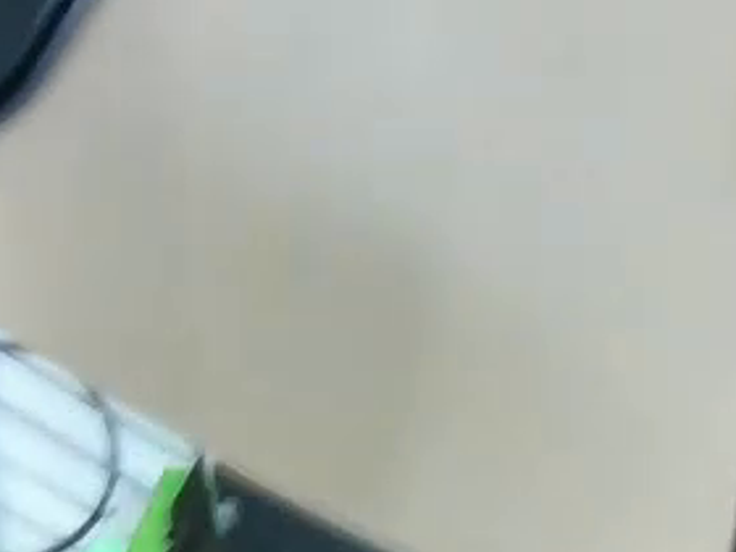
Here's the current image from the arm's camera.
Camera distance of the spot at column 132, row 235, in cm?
Around 37.2 cm.

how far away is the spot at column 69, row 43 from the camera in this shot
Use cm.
Around 35.3 cm.

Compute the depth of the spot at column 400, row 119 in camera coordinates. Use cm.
Around 37.3 cm.

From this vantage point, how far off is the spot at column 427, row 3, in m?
Around 0.363 m.

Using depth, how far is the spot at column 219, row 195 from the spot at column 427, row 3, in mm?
Around 111 mm.

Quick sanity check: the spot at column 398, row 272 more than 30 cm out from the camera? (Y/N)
Y.

